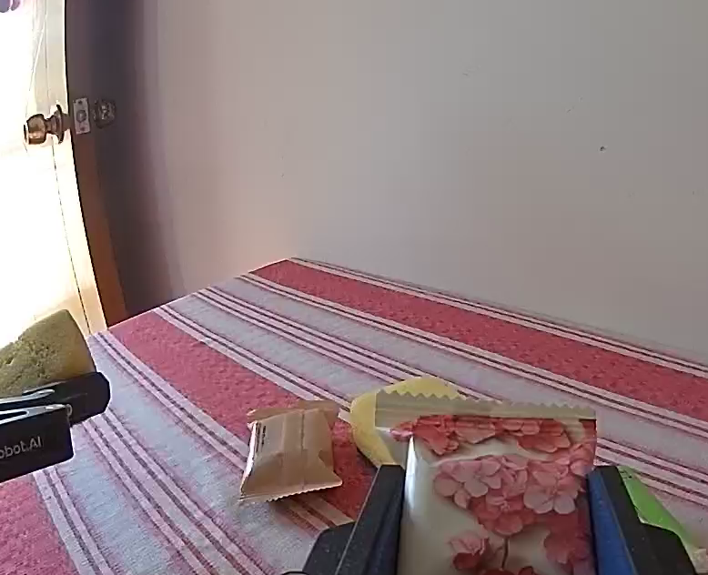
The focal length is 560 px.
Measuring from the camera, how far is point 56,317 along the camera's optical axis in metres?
0.252

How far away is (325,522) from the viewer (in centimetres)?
23.8

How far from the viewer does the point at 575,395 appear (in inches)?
12.25

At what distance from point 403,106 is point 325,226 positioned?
171 millimetres

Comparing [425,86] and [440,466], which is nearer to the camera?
[440,466]

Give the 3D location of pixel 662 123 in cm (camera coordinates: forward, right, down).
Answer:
(31.7, 19.6, -11.3)

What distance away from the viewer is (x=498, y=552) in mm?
93

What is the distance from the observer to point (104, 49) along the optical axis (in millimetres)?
922

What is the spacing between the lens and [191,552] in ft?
0.741

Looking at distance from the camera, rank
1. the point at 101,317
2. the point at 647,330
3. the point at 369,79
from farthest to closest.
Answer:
the point at 101,317 > the point at 369,79 > the point at 647,330

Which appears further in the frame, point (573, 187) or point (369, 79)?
point (369, 79)

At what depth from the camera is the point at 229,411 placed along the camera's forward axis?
342mm

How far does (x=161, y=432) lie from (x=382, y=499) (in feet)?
0.857

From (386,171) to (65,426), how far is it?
39.7 cm

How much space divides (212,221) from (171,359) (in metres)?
0.397

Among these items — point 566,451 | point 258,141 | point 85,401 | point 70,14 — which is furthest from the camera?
point 70,14

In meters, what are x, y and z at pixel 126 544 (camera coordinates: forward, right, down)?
(0.233, -0.116, 0.116)

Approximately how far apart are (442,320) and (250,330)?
15.9cm

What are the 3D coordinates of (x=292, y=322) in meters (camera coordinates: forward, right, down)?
(0.467, -0.052, 0.028)

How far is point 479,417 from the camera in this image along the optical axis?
0.387 ft

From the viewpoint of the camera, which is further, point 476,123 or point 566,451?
point 476,123

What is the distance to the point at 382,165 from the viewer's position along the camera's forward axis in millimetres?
516

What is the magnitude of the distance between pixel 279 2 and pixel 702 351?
0.540 metres
